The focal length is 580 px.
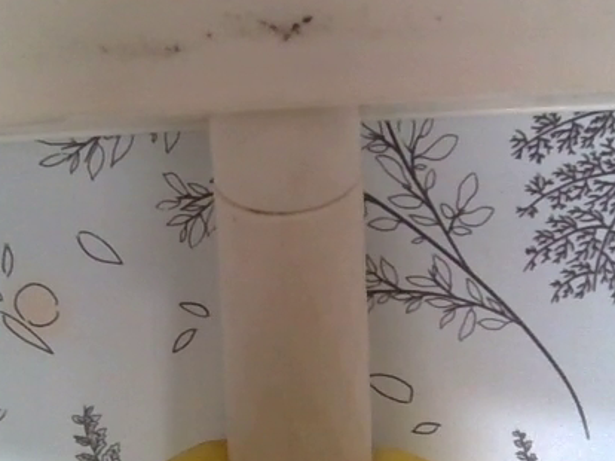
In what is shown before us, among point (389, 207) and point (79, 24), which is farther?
point (389, 207)

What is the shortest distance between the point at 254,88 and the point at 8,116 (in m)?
0.029

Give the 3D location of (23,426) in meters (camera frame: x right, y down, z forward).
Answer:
(-0.048, 0.033, 0.094)

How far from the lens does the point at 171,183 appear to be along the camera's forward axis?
0.296ft

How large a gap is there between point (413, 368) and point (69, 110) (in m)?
0.063

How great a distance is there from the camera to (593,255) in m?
0.091

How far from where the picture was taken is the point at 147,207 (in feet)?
0.297

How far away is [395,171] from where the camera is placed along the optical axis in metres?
0.090

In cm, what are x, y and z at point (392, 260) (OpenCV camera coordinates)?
(1.3, 0.5, 9.1)

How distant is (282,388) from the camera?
7.3 centimetres

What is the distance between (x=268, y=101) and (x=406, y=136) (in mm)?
30

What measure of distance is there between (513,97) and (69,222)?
0.220 feet

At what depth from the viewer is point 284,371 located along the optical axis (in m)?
0.072

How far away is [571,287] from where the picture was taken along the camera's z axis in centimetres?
9.1

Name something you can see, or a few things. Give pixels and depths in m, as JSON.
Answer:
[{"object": "brush handle", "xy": [290, 356], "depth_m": 0.071}]

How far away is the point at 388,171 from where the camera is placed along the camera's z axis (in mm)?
90

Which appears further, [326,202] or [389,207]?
[389,207]
